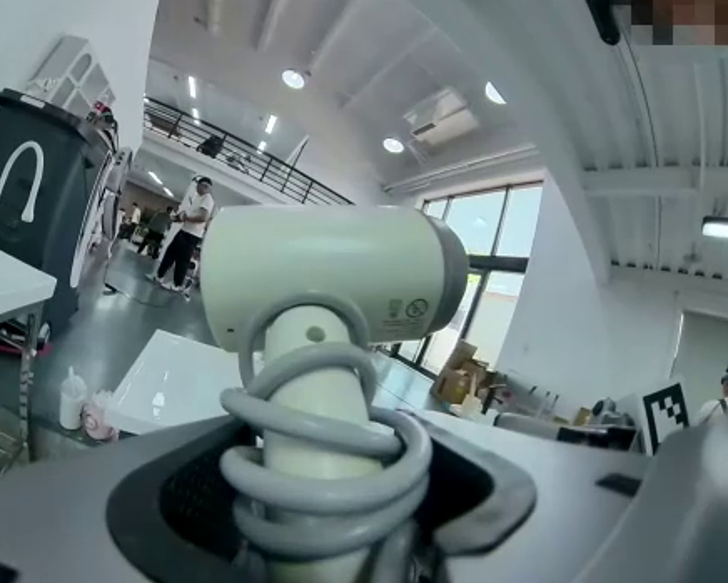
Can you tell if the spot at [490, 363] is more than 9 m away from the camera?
no
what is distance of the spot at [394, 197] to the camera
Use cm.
In this image, the depth of the spot at [394, 197] is roughly 731 cm.
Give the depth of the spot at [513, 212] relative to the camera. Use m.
The spot at [513, 212] has a depth from the camera of 4.63 m.
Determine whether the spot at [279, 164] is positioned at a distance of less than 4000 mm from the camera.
no
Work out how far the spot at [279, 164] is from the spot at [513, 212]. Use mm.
The real-world distance between the spot at [279, 164] and the spot at [513, 212] is approximately 5620 mm.
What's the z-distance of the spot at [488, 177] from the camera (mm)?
From where the picture was taken, the spot at [488, 177] is about 4803 mm away.
